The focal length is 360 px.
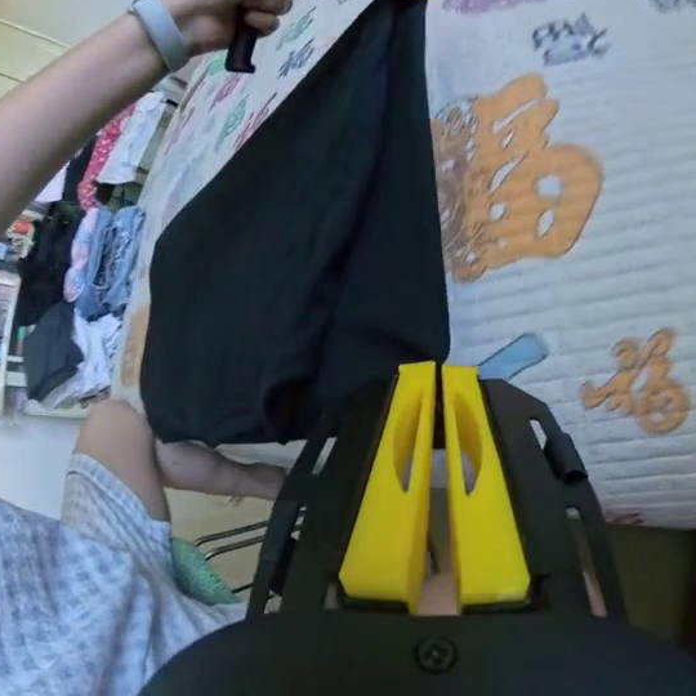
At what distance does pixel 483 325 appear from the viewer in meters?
0.197

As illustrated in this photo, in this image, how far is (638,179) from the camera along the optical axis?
147 millimetres

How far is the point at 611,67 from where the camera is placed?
0.533ft

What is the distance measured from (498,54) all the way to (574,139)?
122 mm

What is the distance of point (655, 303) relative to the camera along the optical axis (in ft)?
0.448

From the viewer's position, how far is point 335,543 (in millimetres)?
65

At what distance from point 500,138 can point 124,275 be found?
2.780ft

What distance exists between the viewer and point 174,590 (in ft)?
1.170

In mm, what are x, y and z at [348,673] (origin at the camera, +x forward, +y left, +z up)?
(40, 3, -47)

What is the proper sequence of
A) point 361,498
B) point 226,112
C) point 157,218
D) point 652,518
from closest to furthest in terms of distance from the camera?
point 361,498
point 652,518
point 226,112
point 157,218

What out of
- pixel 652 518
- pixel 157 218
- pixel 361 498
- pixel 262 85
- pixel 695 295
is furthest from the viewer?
pixel 157 218

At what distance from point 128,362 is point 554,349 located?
0.746 m

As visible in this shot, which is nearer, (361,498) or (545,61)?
(361,498)

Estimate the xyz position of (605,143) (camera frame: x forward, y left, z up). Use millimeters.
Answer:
(163, -147, 131)

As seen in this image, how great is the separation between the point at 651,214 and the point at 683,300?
53 mm

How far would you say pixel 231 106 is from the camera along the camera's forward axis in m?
0.595

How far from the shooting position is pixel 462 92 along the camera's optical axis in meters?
0.239

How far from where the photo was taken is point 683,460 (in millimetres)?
124

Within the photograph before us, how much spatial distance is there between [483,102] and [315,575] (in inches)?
11.69

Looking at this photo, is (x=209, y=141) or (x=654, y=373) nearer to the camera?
(x=654, y=373)

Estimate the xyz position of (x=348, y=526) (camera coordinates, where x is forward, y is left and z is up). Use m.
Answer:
(0.068, 0.001, -0.036)

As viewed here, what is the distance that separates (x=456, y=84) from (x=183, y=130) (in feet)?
2.820
